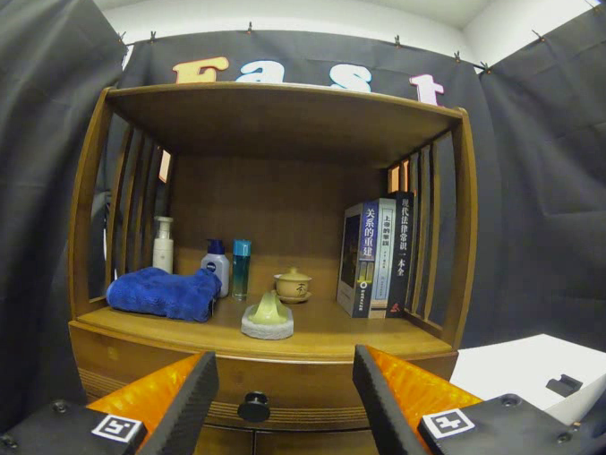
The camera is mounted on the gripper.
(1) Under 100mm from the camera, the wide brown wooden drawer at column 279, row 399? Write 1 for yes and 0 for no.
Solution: 0
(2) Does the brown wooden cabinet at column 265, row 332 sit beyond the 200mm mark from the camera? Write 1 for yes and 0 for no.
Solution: 1
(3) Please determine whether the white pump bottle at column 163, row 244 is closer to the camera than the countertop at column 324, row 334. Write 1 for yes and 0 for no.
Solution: 0
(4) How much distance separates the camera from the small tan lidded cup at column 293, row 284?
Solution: 609mm.
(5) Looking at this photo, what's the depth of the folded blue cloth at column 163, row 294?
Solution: 399mm.
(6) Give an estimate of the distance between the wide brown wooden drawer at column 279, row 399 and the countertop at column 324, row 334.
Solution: 143mm.
